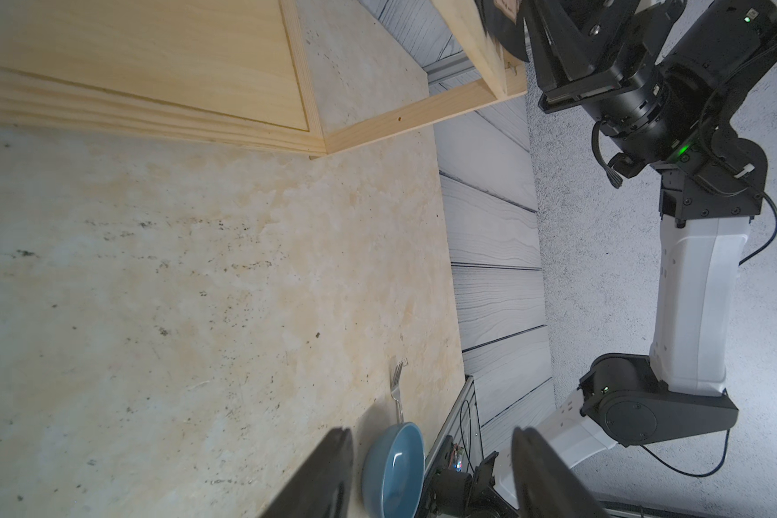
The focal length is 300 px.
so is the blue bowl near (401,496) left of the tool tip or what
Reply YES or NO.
YES
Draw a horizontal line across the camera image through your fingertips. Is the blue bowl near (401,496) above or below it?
below
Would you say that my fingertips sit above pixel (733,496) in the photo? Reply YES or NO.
YES
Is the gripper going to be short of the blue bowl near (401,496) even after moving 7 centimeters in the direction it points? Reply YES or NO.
YES
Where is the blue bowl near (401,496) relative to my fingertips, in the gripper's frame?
3.2 centimeters to the left, then 35.2 centimeters down, then 16.7 centimeters forward
